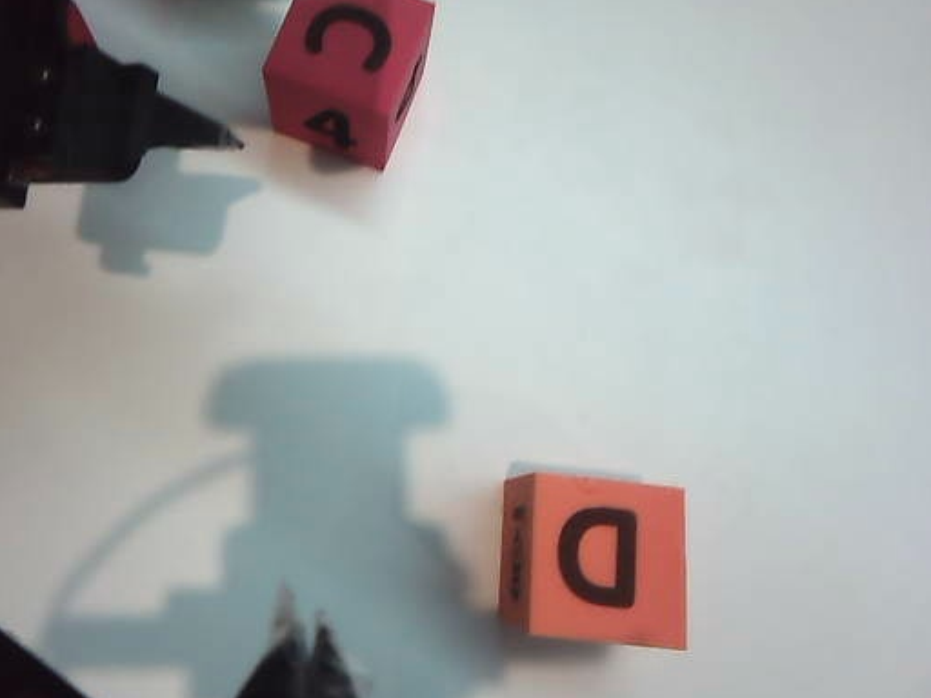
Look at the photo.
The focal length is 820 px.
As seen in the frame, should the red block seen at x=346, y=62 be carried up or down to reach the orange block seen at x=593, y=546?
down
Would a rightward motion of the gripper carry it toward the orange block seen at x=593, y=546? Return a boolean.
true
If the robot picked up the orange block seen at x=593, y=546, which horizontal direction would it need to carry it to reach the red block seen at x=346, y=62?
left
